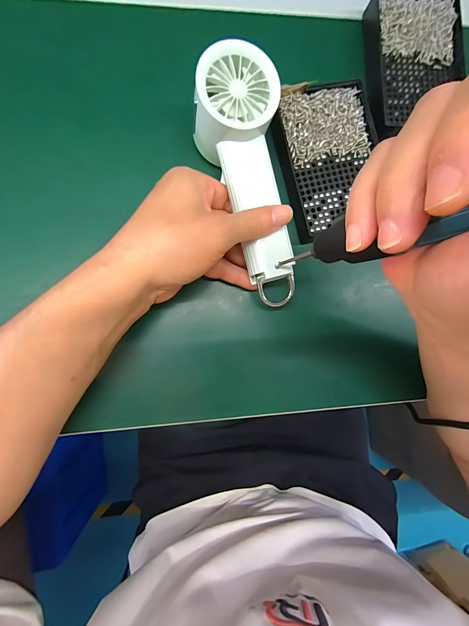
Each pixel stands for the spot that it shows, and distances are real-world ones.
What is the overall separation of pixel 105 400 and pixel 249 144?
0.244 metres

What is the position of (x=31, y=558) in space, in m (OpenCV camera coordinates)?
(-0.454, 0.550, 0.620)

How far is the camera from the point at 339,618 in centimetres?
20.3

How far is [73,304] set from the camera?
0.551ft

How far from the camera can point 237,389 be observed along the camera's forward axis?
0.272 meters

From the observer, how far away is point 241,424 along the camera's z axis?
0.413 metres

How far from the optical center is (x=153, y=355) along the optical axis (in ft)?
0.821

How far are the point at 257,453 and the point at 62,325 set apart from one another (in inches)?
13.06

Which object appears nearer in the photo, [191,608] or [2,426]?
[2,426]

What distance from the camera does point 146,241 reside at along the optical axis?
0.171 meters

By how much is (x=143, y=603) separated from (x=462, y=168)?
32.9 cm

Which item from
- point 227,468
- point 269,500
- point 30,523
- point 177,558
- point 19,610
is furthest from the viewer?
point 30,523

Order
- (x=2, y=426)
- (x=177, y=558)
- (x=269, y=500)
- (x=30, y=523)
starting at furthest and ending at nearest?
(x=30, y=523)
(x=269, y=500)
(x=177, y=558)
(x=2, y=426)

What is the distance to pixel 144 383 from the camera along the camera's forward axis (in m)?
0.248

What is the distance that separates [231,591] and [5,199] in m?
0.425

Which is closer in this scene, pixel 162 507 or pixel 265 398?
pixel 265 398

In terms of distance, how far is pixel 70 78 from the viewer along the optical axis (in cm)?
27.0

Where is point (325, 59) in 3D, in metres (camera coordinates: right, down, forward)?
(0.091, -0.255, 0.279)

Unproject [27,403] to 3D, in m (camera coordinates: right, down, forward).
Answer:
(-0.133, 0.058, 0.177)

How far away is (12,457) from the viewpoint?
0.177 m

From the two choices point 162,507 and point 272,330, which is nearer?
point 272,330

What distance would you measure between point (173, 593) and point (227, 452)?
0.613 feet

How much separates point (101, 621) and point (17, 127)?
42.5 cm
